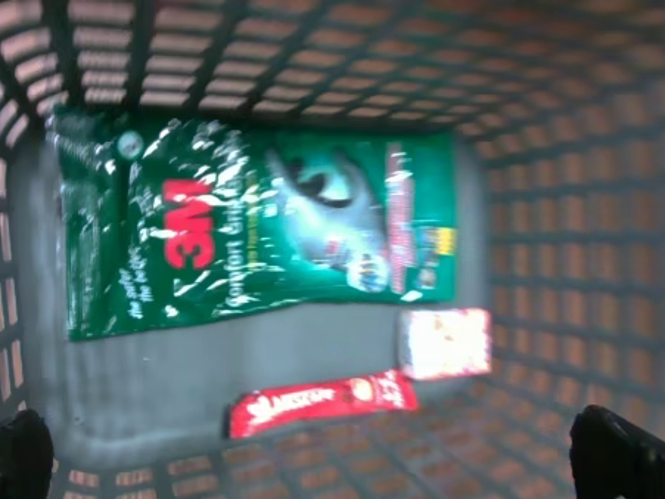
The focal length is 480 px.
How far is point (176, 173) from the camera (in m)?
0.31
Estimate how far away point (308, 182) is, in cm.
34.3
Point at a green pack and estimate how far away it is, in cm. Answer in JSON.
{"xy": [235, 220], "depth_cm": 32.7}
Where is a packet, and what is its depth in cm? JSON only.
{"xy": [359, 396], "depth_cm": 36.4}
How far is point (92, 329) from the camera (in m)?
0.30
